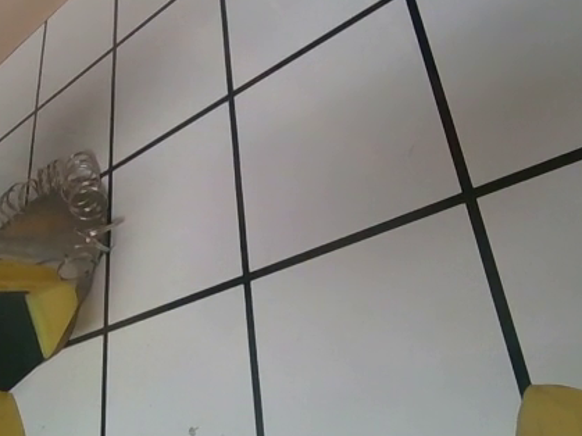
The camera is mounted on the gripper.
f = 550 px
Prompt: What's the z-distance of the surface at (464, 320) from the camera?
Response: The distance between the lens and the surface at (464, 320) is 7.1 in.

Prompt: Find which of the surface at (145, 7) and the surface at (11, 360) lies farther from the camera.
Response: Comparing the surface at (11, 360) and the surface at (145, 7), the more distant object is the surface at (145, 7).

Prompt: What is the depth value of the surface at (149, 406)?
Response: The camera is separated from the surface at (149, 406) by 9.9 in.

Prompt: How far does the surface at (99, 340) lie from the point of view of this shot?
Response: In this image, the depth of the surface at (99, 340) is roughly 11.4 in.

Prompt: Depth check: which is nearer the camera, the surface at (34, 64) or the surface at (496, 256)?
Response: Between the surface at (34, 64) and the surface at (496, 256), the lens is nearest to the surface at (496, 256).

